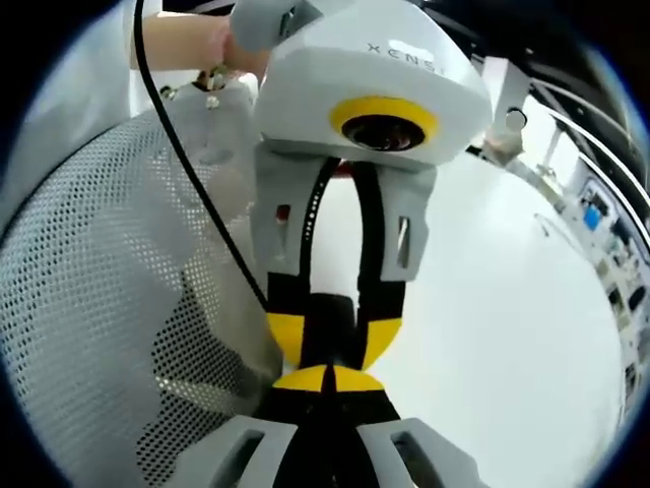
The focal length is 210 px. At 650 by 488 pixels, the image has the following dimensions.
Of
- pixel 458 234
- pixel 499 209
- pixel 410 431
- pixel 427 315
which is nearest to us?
pixel 410 431

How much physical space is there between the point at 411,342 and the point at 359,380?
9.0 centimetres

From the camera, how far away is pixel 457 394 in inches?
4.88

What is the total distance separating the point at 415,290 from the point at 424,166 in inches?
5.26

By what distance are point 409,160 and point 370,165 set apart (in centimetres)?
2.1

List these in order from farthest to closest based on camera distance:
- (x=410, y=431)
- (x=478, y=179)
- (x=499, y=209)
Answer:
(x=478, y=179)
(x=499, y=209)
(x=410, y=431)

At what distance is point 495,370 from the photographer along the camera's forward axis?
135 mm

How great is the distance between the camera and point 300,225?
0.10 metres

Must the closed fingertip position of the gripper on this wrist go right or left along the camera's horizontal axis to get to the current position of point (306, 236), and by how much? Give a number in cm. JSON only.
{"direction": "left", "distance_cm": 2.1}

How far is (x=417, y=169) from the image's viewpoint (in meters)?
0.09

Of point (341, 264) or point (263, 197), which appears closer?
point (263, 197)

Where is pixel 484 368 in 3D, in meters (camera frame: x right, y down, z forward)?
(0.144, 0.097, 0.137)

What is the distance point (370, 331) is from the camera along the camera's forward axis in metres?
0.11

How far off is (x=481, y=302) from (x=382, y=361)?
0.14 m

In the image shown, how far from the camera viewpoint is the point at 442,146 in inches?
2.20

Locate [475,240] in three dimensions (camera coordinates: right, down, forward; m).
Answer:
(0.216, -0.031, 0.255)

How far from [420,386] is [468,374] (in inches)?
2.00

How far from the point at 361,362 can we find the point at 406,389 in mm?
48

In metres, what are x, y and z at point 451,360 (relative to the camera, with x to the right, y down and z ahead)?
(0.105, 0.083, 0.144)

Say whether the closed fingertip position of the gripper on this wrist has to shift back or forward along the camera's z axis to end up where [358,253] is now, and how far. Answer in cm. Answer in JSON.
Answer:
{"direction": "forward", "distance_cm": 8.2}

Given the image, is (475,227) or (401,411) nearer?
(401,411)

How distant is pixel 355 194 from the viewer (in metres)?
0.28

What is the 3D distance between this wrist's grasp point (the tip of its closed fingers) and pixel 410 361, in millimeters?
60

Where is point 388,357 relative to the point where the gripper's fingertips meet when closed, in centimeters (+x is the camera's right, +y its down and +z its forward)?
(3.5, 1.6, 1.8)

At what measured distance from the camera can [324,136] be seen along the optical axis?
64 mm

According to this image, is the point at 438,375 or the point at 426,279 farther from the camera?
the point at 426,279

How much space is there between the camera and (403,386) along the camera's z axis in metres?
0.13
